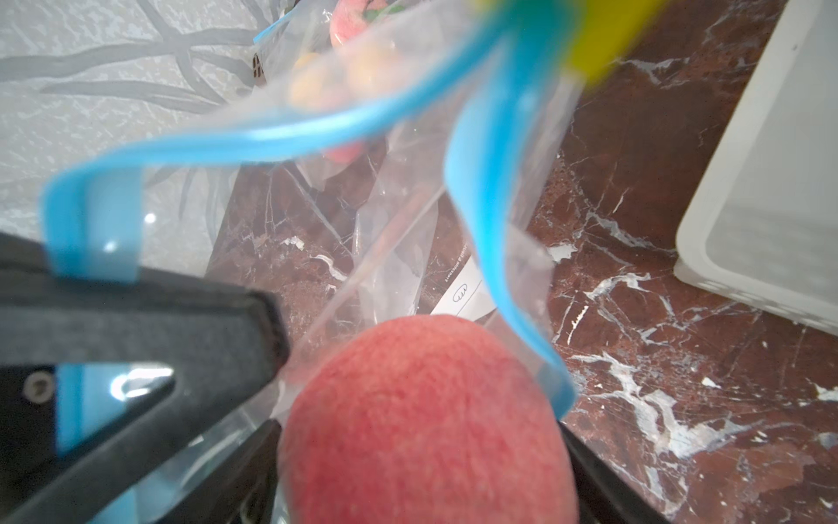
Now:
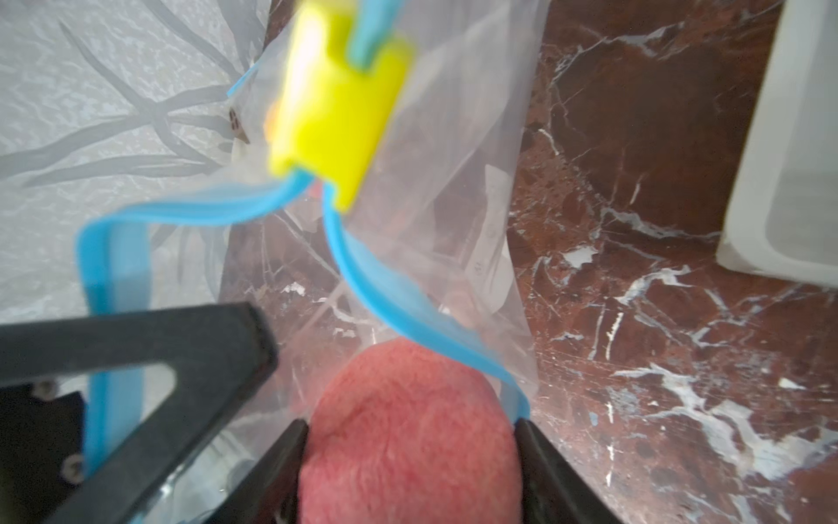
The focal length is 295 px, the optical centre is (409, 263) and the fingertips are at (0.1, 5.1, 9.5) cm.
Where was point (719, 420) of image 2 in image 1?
[649, 405]
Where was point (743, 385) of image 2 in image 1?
[674, 379]
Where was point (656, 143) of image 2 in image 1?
[644, 163]
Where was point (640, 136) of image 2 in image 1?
[632, 154]
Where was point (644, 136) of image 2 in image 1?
[635, 155]
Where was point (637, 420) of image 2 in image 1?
[583, 398]
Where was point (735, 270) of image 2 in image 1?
[686, 283]
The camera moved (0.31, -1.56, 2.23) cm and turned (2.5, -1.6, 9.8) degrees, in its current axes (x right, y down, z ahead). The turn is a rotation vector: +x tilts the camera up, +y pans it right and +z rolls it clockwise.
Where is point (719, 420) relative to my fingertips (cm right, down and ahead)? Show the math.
In image 1: (649, 405)
Lens distortion: small
Without the rotation = (649, 405) rotated by (-2.5, 1.6, -9.8) degrees = (691, 379)
Parallax in y = 379 - 420 = -41 px
Pixels from centre = 379 - 263 = 116 px
Depth = (focal length * move down - pixels from centre * move ahead) / parallax = (295 * (-1.56) - 116 * 2.23) / (-41) = (-460.2 - 258.68) / (-41) = -718.88 / (-41) = 17.5 cm
Right of the camera: about 18.6 cm
Down from the camera: about 8.7 cm
From the fingertips = (right, down, depth) - fingertips = (18.6, 8.7, 17.5) - (0.1, 5.1, 9.5) = (18.5, 3.6, 8.0) cm
Between the fingers? no
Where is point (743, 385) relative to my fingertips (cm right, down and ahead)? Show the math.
In image 1: (674, 379)
Lens distortion: small
Without the rotation = (674, 379) rotated by (-2.5, 1.6, -9.8) degrees = (711, 348)
Parallax in y = 348 - 385 = -37 px
Pixels from centre = 348 - 263 = 85 px
Depth = (focal length * move down - pixels from centre * move ahead) / parallax = (295 * (-1.56) - 85 * 2.23) / (-37) = (-460.2 - 189.55) / (-37) = -649.75 / (-37) = 17.6 cm
Right of the camera: about 20.1 cm
Down from the camera: about 6.8 cm
From the fingertips = (right, down, depth) - fingertips = (20.1, 6.8, 17.6) - (0.1, 5.1, 9.5) = (20.0, 1.7, 8.1) cm
Between the fingers? no
